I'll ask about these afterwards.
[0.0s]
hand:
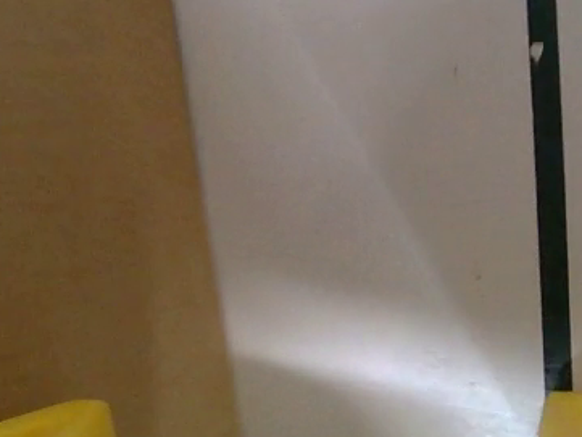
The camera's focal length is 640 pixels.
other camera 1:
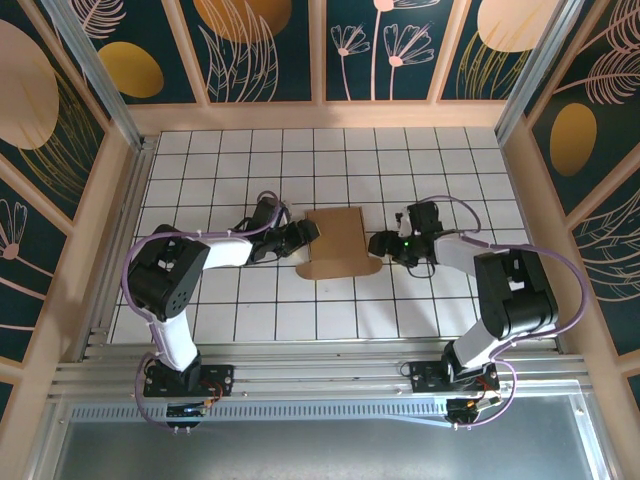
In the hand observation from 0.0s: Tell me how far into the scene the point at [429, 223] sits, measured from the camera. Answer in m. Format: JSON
{"value_m": 0.099}

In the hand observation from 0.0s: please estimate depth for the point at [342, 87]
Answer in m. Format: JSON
{"value_m": 0.104}

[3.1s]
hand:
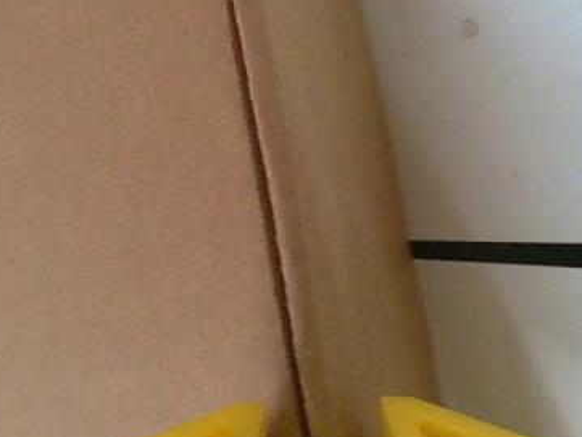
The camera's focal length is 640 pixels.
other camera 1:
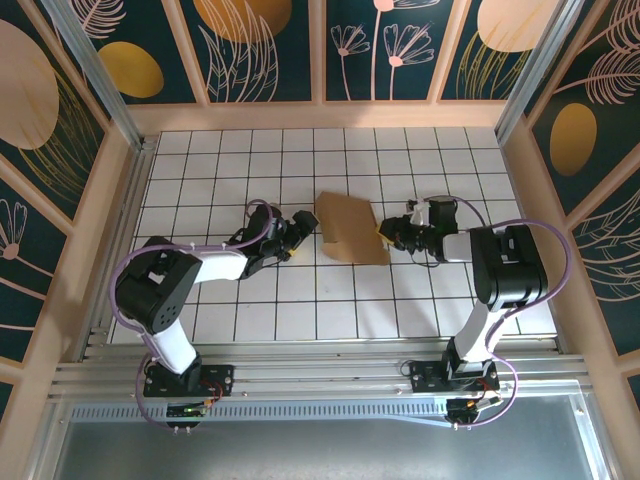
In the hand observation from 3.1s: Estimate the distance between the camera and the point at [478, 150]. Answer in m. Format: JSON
{"value_m": 0.117}

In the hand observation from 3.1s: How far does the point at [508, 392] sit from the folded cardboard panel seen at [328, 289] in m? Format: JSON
{"value_m": 0.044}

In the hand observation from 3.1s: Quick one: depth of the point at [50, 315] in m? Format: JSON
{"value_m": 0.124}

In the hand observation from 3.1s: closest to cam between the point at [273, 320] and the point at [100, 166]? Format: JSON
{"value": "point at [273, 320]"}

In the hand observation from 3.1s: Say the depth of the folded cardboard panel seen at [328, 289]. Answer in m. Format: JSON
{"value_m": 0.099}

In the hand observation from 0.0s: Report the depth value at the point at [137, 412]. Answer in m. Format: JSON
{"value_m": 0.115}

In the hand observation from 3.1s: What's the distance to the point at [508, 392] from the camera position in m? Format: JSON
{"value_m": 0.116}

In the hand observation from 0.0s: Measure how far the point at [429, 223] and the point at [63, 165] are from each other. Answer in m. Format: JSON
{"value_m": 0.061}

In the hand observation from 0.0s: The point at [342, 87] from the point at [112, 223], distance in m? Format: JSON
{"value_m": 0.046}

